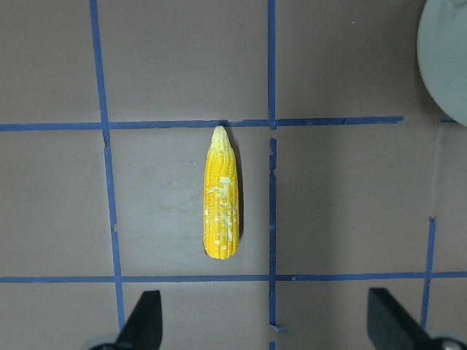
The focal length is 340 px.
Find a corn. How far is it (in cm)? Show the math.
Location: (221, 184)
Endpoints: (221, 126), (221, 259)
Apparent size = 259 - 126 = 133 px
Physical size ≈ 18.7 cm
Depth = focal length * physical size / apparent size = 340 * 18.7 / 133 = 47.8 cm
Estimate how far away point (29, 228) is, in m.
0.515
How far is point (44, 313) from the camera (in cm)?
54.3
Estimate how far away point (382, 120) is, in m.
0.477
